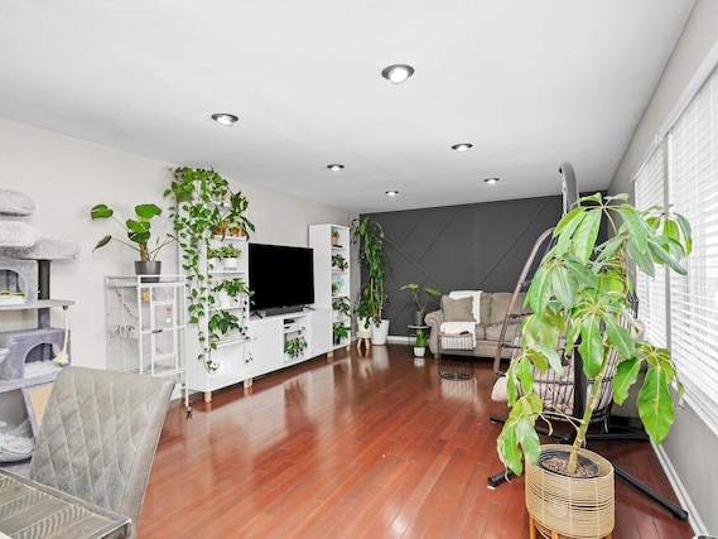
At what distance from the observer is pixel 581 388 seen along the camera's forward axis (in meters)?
2.45

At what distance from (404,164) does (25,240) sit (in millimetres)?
3128

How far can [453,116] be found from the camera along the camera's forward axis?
295 centimetres

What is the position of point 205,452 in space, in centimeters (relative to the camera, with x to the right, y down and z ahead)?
(-105, 125, 282)

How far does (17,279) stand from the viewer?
273cm

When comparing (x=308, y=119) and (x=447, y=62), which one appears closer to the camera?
(x=447, y=62)

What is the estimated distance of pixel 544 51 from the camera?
2.10 m

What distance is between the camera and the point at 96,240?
132 inches

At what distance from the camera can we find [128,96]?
8.19 ft

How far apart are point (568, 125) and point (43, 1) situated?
3.23m

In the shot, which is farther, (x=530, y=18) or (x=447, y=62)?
(x=447, y=62)

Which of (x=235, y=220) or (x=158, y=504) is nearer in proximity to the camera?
(x=158, y=504)

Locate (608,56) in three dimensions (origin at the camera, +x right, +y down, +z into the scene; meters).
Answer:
(1.29, -1.10, 2.15)

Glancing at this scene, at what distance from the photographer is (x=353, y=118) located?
293 cm

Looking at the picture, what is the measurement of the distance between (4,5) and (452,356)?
554 centimetres

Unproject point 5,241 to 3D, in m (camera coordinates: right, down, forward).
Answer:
(-1.99, -0.16, 2.32)

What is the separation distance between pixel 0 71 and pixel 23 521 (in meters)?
2.33

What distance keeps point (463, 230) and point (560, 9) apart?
507 centimetres

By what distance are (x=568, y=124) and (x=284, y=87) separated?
2.14 meters

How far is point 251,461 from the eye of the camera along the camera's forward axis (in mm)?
2674

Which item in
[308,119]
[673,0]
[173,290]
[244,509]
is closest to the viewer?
[673,0]

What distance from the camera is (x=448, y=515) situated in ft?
6.80

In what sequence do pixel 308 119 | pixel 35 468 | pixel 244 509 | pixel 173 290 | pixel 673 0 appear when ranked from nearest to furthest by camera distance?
1. pixel 35 468
2. pixel 673 0
3. pixel 244 509
4. pixel 308 119
5. pixel 173 290
